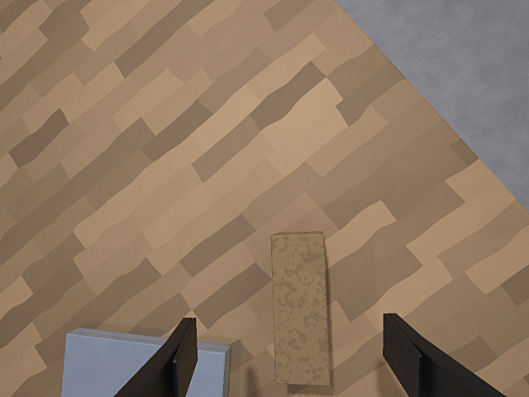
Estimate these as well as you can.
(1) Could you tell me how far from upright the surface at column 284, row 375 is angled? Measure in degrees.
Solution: 90
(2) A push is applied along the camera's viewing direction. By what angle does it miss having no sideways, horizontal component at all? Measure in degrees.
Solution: 10
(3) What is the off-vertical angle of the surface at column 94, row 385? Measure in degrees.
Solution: 90
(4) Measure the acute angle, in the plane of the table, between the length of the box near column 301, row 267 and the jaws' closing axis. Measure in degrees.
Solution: 89
